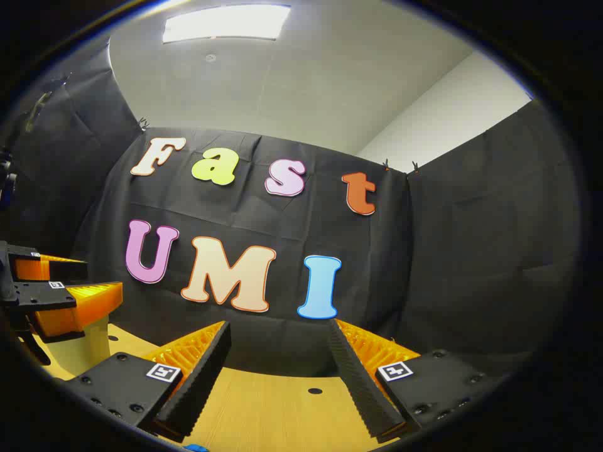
1. Which is farther out, pixel [321, 205] or pixel [344, 110]?
Pixel [344, 110]
2. Which is further into the scene, pixel [180, 120] or pixel [174, 237]?
Pixel [180, 120]
3. Camera distance of pixel [339, 260]?
897 mm
